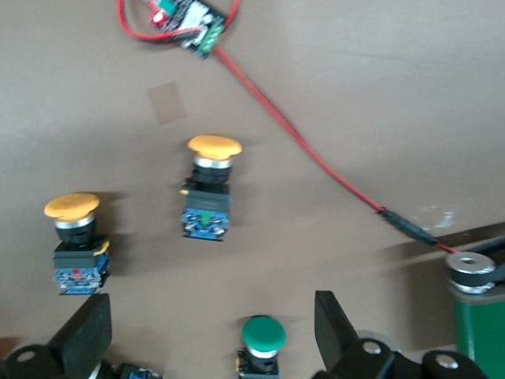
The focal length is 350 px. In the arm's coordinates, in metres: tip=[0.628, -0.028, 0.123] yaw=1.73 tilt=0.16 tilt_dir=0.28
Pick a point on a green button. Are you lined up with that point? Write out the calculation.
Green button: at (264, 333)
Where the gripper would land: (220, 216)
Offset right in the picture ≈ 0.036 m
Offset up in the picture ≈ -0.113 m
Picture right, in the arm's axes = (cos(yaw), sin(yaw)) = (cos(1.73), sin(1.73)) = (-0.159, 0.987)
Picture up, in the arm's axes = (-sin(yaw), cos(yaw)) = (-0.987, -0.159)
Move = offset right × picture right + offset up × picture up = 0.036 × (-0.159, 0.987) + (-0.113) × (-0.987, -0.159) = (0.106, 0.053) m
New position = tip + move = (0.628, -0.028) + (0.106, 0.053) = (0.734, 0.025) m
Length of the move = √(0.106² + 0.053²) = 0.119 m
Lined up (within 0.02 m)? 0.119 ≥ 0.02, so no
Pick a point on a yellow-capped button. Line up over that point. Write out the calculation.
Yellow-capped button: at (74, 207)
Where the gripper would land: (220, 216)
Offset right in the picture ≈ -0.111 m
Offset up in the picture ≈ 0.010 m
Picture right, in the arm's axes = (cos(yaw), sin(yaw)) = (cos(1.73), sin(1.73)) = (-0.159, 0.987)
Picture up, in the arm's axes = (-sin(yaw), cos(yaw)) = (-0.987, -0.159)
Move = offset right × picture right + offset up × picture up = -0.111 × (-0.159, 0.987) + 0.010 × (-0.987, -0.159) = (0.008, -0.111) m
New position = tip + move = (0.628, -0.028) + (0.008, -0.111) = (0.636, -0.139) m
Length of the move = √(0.008² + (-0.111)²) = 0.111 m
Already lined up (within 0.02 m)? 0.111 ≥ 0.02, so no
